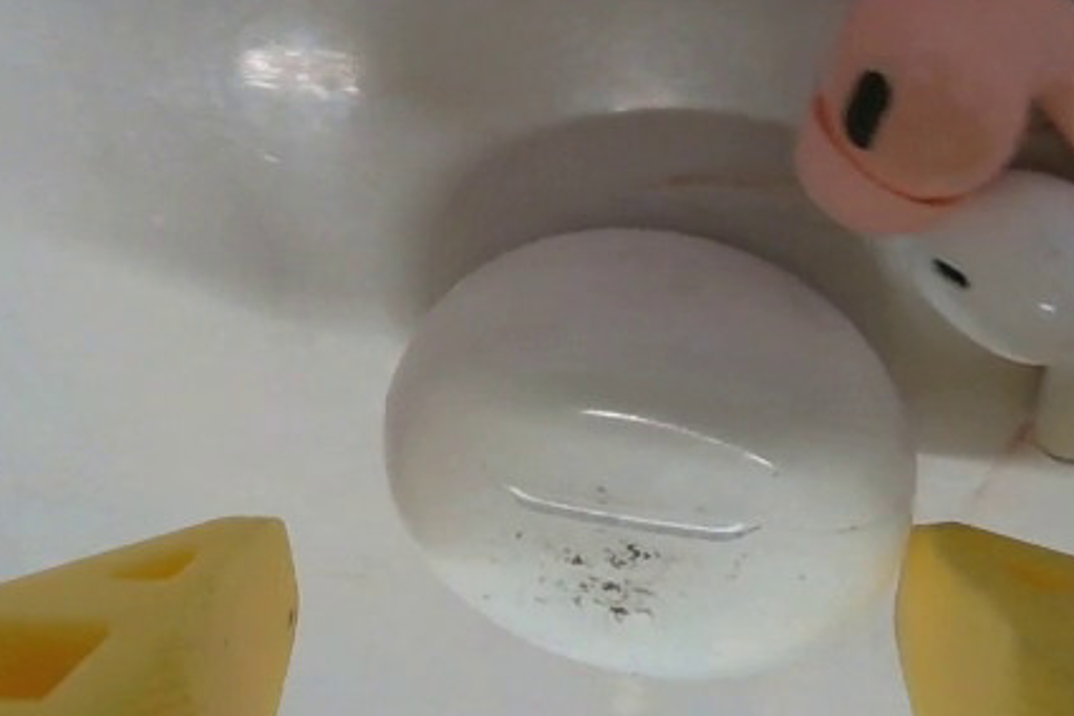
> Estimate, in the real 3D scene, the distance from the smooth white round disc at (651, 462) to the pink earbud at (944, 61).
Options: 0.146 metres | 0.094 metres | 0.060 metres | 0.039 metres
0.039 metres
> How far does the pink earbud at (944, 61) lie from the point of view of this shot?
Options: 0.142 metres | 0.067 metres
0.067 metres
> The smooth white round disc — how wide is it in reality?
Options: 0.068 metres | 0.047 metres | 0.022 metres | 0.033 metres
0.047 metres
